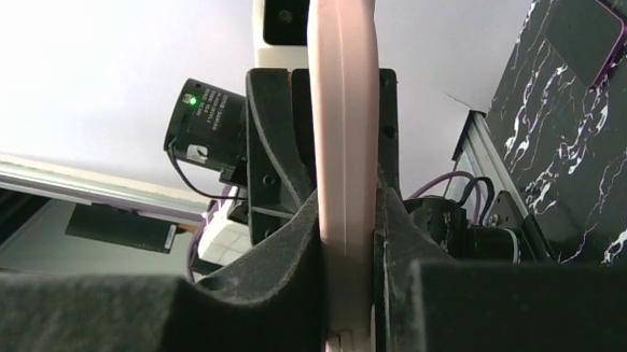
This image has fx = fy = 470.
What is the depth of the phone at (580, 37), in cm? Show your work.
Physical size: about 6.9 cm
Endpoints: (564, 59), (606, 5)
Size in pixels = sqrt((606 - 564)^2 + (59 - 5)^2) = 68 px
Depth = focal length * physical size / size in pixels = 470 * 6.9 / 68 = 47.7 cm
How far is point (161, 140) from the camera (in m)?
0.780
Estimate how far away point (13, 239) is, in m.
3.068
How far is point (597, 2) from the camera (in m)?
0.477
